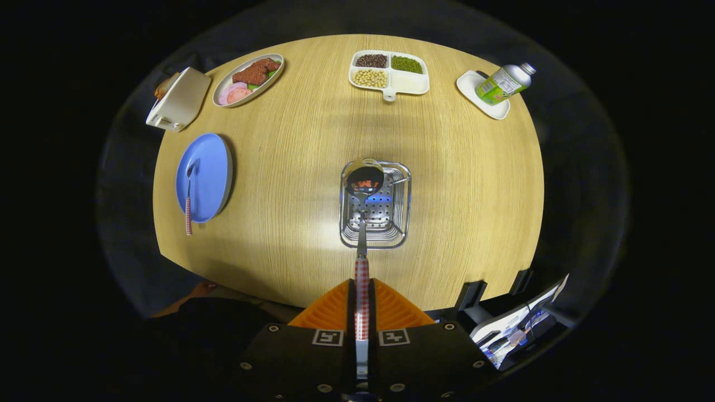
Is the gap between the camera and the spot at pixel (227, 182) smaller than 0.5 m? yep
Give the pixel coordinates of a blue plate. (209, 167)
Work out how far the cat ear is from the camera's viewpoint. I can't see the cat ear here.
